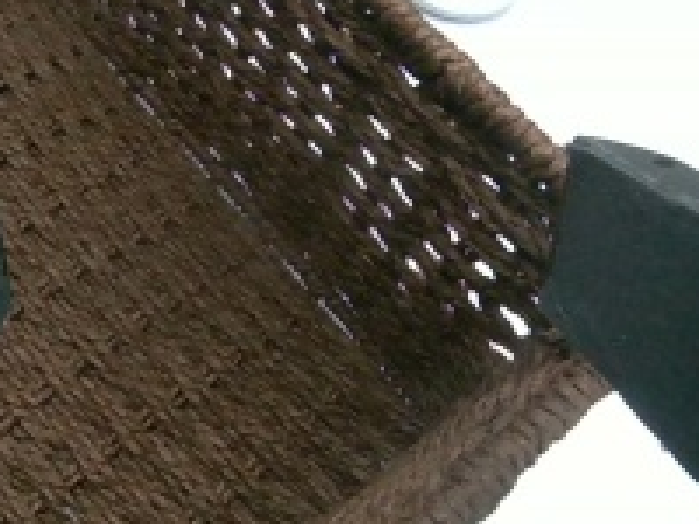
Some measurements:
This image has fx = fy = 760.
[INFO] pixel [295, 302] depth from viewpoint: 10 inches
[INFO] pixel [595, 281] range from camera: 4 inches
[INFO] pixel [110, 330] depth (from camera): 9 inches
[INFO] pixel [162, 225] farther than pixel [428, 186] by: 3 inches
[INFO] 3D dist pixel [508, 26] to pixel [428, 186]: 7 inches
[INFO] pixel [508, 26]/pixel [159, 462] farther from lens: pixel [508, 26]
